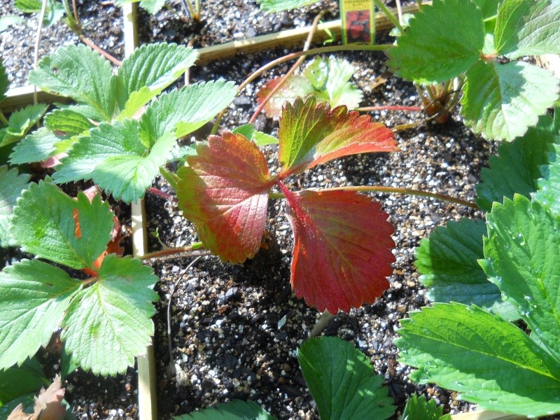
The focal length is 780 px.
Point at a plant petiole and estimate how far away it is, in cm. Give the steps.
Location: (295, 57)
Edge pixels: (216, 117), (391, 44)
Span in the image = sqrt((391 - 216)**2 + (117 - 44)**2) = 190 px
True span ~ 10.7 cm
Distance = focal length * true span / span in the image = 780 * 10.7 / 190 = 43.9 cm
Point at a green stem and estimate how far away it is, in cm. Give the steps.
Location: (392, 190)
Edge pixels: (268, 194), (476, 204)
Span in the image = sqrt((476 - 268)**2 + (204 - 194)**2) = 208 px
True span ~ 10.3 cm
Distance = focal length * true span / span in the image = 780 * 10.3 / 208 = 38.6 cm
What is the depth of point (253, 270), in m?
0.423
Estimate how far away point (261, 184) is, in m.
0.351
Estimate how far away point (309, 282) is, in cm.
34.6
